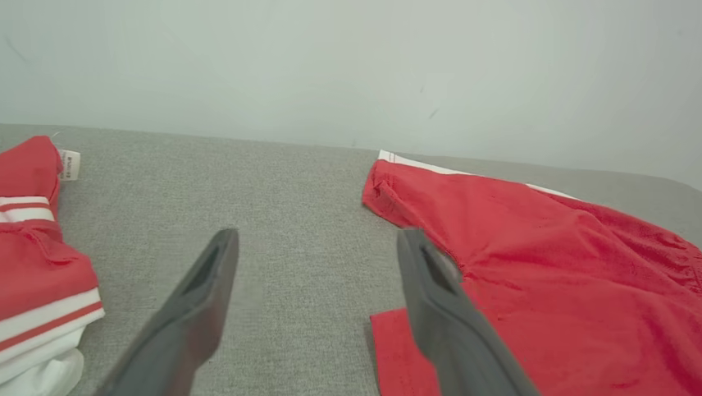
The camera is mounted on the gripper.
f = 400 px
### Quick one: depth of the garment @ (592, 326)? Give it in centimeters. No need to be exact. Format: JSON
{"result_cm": 28}

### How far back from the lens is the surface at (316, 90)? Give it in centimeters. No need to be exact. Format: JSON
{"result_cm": 57}

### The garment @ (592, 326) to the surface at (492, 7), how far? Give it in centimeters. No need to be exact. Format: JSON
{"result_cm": 45}

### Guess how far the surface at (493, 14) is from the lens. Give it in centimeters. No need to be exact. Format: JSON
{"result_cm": 58}

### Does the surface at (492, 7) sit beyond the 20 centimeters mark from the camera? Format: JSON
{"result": true}

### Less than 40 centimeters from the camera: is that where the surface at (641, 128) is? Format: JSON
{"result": false}

